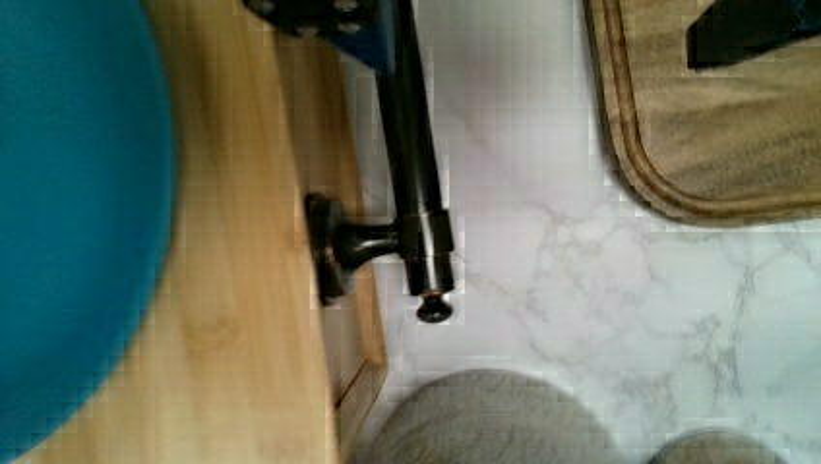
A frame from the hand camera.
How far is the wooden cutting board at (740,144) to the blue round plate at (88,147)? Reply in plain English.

The Euclidean distance from the wooden cutting board at (740,144) to the blue round plate at (88,147) measures 30.7 centimetres.

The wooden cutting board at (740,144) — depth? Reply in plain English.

The distance from the camera to the wooden cutting board at (740,144) is 31.6 centimetres.

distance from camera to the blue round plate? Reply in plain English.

Judging by eye, the blue round plate is 22.4 centimetres from the camera.

